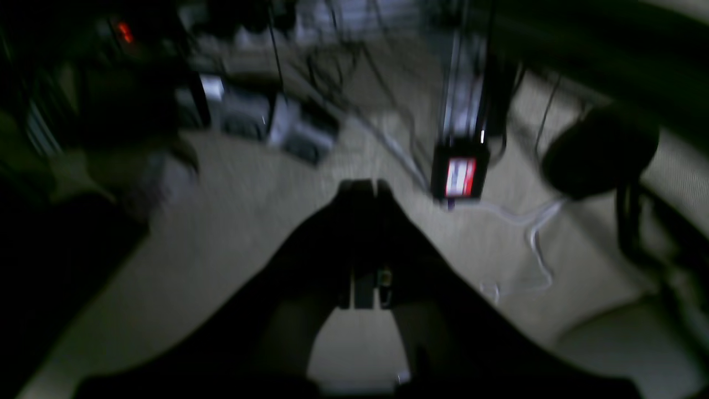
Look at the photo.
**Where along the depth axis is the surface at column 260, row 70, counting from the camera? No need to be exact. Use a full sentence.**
The surface at column 260, row 70 lies at roughly 57 centimetres from the camera.

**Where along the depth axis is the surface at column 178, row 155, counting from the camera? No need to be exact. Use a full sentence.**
The surface at column 178, row 155 lies at roughly 66 centimetres from the camera.

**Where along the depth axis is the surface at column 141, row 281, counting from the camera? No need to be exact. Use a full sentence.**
The surface at column 141, row 281 lies at roughly 93 centimetres from the camera.

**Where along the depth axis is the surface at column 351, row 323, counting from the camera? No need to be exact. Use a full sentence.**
The surface at column 351, row 323 lies at roughly 91 centimetres from the camera.

